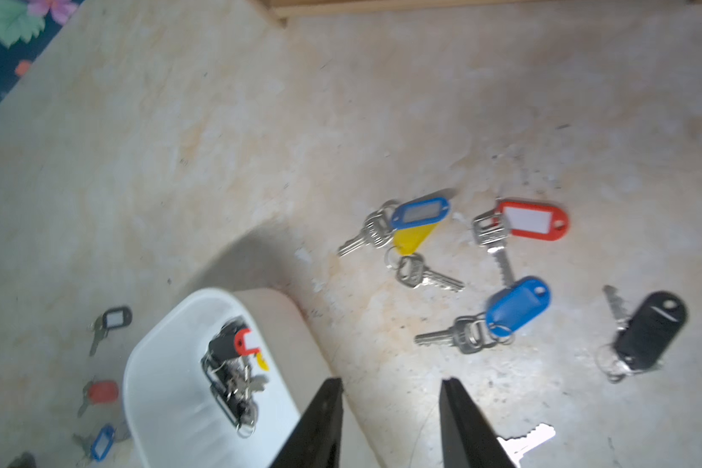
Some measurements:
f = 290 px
Query: Please give distance of the small silver metal key at (414, 274) from the black tag at (657, 320).
(1) 31.7 centimeters (2) 15.4 centimeters (3) 7.5 centimeters
Result: 2
Query: How long is the blue tag at (524, 301)?
(1) 7.3 centimeters (2) 4.8 centimeters
Result: 2
